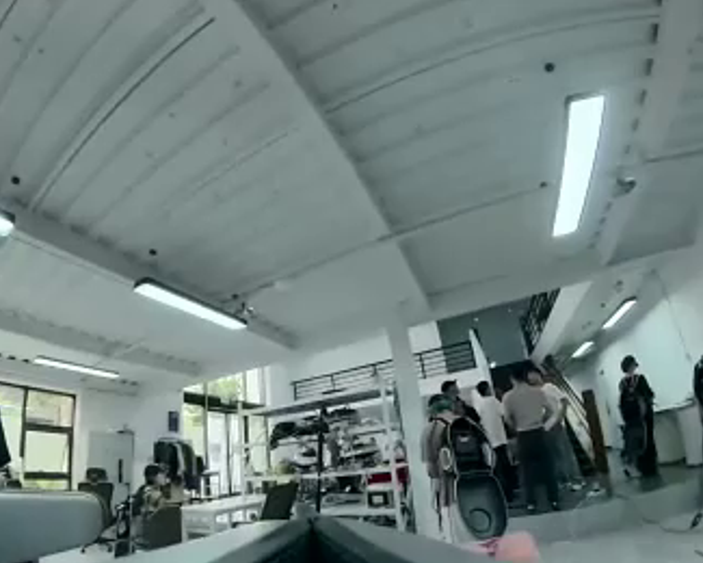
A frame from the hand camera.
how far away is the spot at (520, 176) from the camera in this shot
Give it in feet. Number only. 7.4
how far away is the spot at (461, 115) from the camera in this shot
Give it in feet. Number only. 5.9
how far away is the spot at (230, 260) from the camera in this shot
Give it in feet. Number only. 8.6
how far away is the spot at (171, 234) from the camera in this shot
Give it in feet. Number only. 7.3
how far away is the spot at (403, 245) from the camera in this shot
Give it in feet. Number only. 9.2
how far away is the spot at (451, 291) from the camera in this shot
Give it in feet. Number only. 11.8
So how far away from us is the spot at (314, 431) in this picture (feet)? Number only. 10.1
